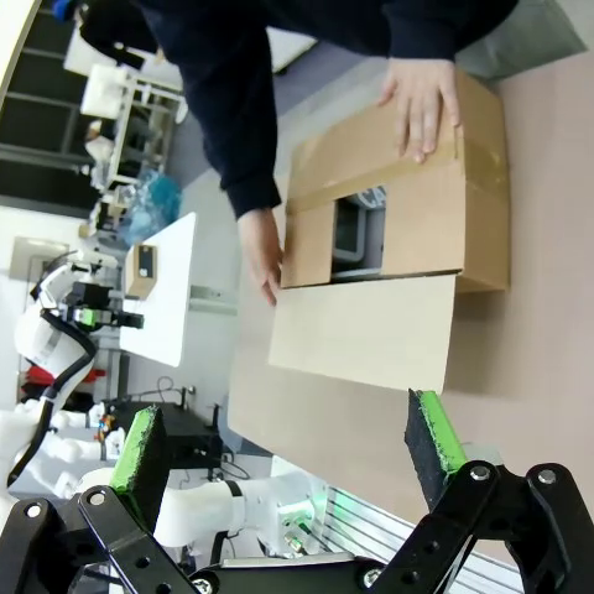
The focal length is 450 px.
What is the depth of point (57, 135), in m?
5.023
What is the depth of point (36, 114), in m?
4.845
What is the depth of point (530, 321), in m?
0.443
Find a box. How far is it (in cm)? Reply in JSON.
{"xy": [141, 256], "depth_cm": 205.7}
